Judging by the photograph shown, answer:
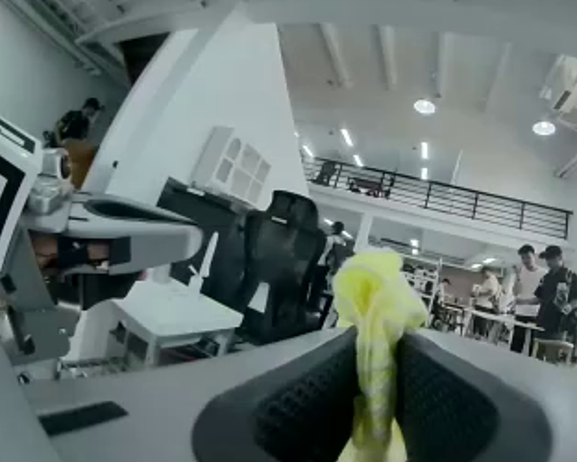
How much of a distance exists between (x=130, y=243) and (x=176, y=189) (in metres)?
1.808

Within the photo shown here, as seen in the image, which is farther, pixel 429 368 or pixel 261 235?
pixel 261 235

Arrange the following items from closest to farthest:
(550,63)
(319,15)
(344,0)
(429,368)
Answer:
(429,368) < (344,0) < (319,15) < (550,63)

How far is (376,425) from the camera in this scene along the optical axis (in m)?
0.097

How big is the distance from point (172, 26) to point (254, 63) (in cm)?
107.3

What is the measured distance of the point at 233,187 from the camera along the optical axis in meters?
3.357

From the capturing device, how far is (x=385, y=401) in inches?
3.77

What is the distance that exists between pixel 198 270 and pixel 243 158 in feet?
7.233

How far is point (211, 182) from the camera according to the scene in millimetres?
2998

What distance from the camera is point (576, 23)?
0.688 meters

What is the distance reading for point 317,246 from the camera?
1465 mm

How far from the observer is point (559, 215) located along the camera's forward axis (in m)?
4.432

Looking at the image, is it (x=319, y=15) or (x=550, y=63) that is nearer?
(x=319, y=15)

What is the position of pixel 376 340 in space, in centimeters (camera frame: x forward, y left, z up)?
(9.2, -2.8, -3.9)

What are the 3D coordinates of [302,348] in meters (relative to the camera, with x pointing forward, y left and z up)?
(0.089, -0.003, -0.038)

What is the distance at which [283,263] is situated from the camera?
5.069 feet

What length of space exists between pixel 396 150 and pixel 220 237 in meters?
5.470

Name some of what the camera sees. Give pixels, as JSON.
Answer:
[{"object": "cloth", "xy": [370, 326]}]
